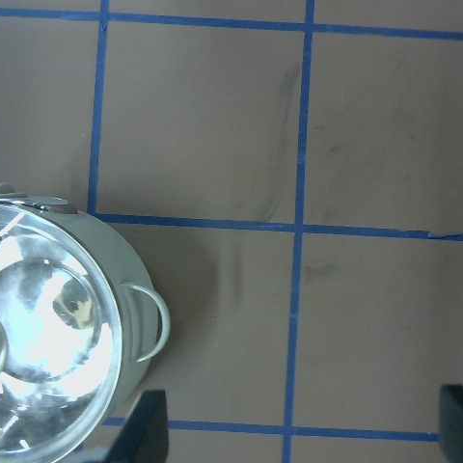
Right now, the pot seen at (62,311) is thirty-eight centimetres from the gripper tips.
